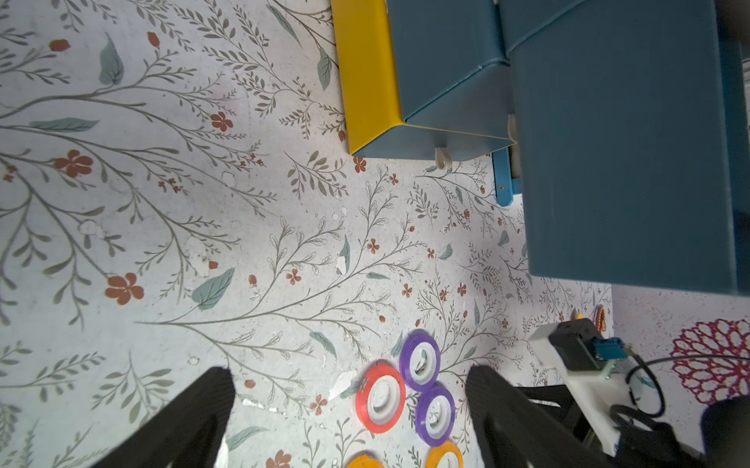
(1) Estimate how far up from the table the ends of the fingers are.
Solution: 13.1 centimetres
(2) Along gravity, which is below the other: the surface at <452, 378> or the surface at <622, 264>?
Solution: the surface at <452, 378>
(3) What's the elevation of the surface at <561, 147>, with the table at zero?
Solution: 16.8 centimetres
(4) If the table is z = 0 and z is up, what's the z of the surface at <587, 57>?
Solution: 18.1 centimetres
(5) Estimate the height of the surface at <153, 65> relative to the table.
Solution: 0.0 centimetres
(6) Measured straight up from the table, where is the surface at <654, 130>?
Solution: 19.5 centimetres
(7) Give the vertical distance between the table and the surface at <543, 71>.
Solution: 16.5 centimetres
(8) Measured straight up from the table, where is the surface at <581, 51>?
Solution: 17.9 centimetres
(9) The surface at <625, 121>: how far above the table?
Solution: 18.8 centimetres
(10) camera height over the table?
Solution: 21.7 centimetres
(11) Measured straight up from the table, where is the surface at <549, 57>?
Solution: 16.8 centimetres
